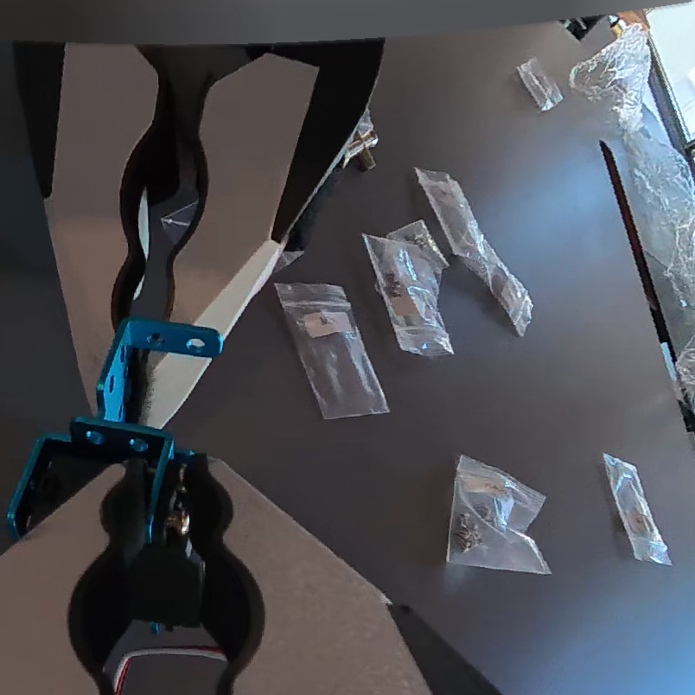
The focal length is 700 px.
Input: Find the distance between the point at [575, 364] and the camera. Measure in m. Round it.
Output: 0.48 metres.
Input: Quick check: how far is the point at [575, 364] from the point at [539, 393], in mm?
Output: 61 millimetres.
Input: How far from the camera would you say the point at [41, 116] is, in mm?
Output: 181 millimetres.
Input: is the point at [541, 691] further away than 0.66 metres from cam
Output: No.
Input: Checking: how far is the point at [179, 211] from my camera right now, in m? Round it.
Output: 0.28 metres.
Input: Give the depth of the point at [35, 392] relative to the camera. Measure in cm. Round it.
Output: 20 centimetres.
